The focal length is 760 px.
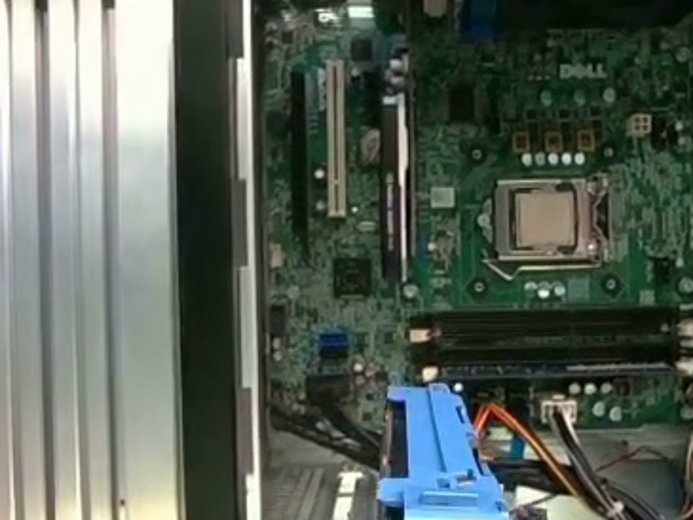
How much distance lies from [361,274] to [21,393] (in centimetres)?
21.8

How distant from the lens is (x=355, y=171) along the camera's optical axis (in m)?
0.42

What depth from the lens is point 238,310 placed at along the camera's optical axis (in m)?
0.28

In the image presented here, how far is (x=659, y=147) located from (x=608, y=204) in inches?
1.71

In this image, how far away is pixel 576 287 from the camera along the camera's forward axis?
418mm

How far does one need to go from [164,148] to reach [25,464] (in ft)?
0.68

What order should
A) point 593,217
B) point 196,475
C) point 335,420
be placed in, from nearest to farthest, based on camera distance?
point 196,475 < point 335,420 < point 593,217

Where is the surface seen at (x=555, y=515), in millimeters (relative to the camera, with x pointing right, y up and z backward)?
(124, -152, -437)

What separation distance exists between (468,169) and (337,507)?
7.68 inches

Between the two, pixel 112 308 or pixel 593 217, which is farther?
pixel 112 308

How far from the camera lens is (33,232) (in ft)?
1.50

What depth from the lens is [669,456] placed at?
1.380ft

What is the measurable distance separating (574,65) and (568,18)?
0.07m

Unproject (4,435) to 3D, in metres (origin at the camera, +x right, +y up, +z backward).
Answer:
(-0.203, -0.105, -0.458)

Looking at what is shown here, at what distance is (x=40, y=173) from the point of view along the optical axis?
45.6 cm

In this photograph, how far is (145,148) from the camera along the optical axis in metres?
0.45

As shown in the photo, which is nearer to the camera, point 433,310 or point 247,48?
point 247,48

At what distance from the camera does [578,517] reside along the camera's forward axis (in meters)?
0.44

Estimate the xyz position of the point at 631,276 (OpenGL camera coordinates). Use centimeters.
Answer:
(16.1, -0.9, -41.6)

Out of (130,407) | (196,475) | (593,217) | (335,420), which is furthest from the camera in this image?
(130,407)

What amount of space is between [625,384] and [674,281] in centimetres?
6.5

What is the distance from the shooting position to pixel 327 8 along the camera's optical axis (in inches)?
16.78

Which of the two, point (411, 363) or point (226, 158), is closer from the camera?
point (226, 158)
